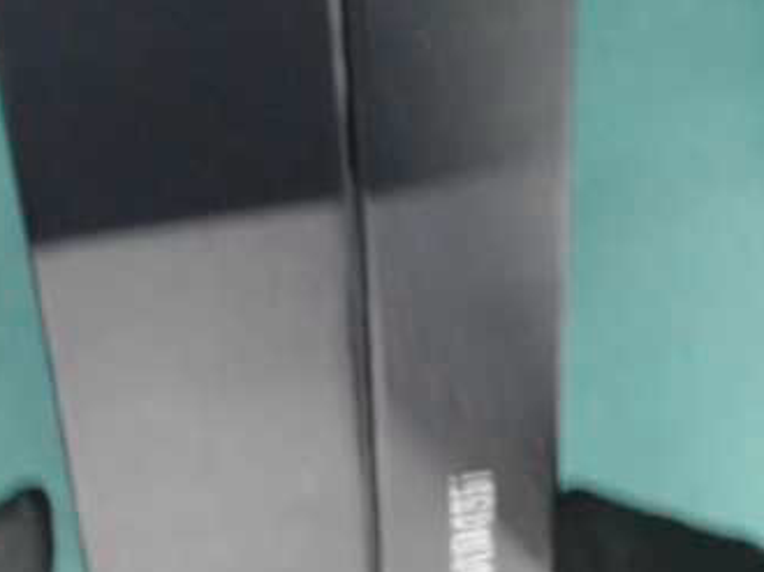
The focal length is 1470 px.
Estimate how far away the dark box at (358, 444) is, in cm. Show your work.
Real size ~ 5.2 cm
Edge pixels: (65, 444), (559, 444)
Size in pixels = 559 - 65 = 494 px
Distance from the camera = focal length * real size / size in pixels = 1470 * 5.2 / 494 = 15.5 cm
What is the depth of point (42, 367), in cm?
23.5
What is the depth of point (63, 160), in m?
0.132
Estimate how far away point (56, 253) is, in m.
0.136
